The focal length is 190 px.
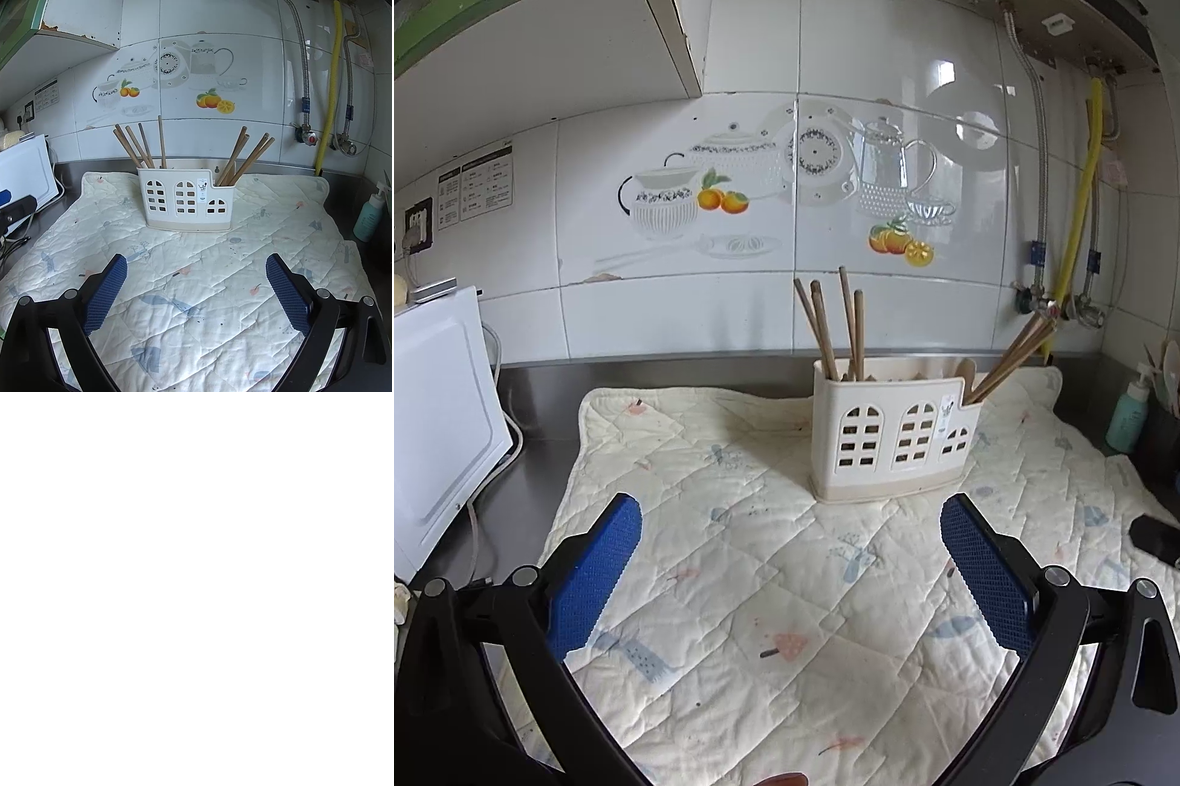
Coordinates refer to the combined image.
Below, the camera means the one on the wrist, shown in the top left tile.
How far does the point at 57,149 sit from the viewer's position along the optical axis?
57.5cm

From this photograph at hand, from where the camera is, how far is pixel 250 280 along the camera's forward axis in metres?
0.277

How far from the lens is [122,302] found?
23.8 cm

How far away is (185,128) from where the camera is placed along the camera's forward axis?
0.484 metres

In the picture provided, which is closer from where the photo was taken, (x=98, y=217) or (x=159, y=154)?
(x=98, y=217)

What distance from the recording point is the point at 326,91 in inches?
13.98

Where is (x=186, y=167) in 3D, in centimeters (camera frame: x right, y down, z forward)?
(-1.9, -6.3, 39.9)

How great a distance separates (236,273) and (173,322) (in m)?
0.135

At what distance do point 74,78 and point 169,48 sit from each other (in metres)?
0.347

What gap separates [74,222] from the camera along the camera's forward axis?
1.395ft

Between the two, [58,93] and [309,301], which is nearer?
[309,301]

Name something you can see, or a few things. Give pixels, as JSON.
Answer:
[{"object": "teal pump bottle", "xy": [369, 216]}]

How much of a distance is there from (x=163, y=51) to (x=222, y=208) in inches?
17.56

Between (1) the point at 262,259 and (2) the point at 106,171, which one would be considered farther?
(2) the point at 106,171

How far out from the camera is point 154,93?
0.448 meters

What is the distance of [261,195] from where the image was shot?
0.489 meters

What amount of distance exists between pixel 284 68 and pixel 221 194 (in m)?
0.376

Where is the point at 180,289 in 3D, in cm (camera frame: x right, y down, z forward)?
(-2.5, 14.7, 26.6)
